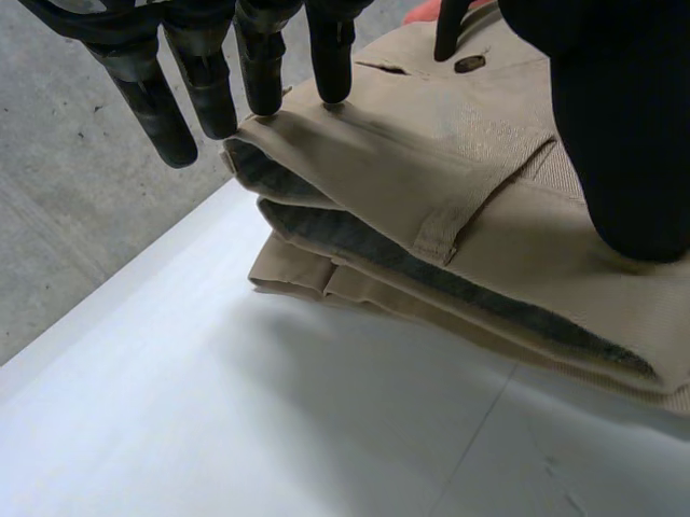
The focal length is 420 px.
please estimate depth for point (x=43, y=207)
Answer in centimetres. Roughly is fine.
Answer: 49
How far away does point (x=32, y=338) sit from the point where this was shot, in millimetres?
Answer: 495
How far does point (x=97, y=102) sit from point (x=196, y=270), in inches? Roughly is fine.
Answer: 13
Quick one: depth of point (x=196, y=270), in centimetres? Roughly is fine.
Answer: 34
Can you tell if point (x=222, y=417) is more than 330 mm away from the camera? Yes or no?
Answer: No.
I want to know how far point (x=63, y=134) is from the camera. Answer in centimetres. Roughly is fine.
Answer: 50
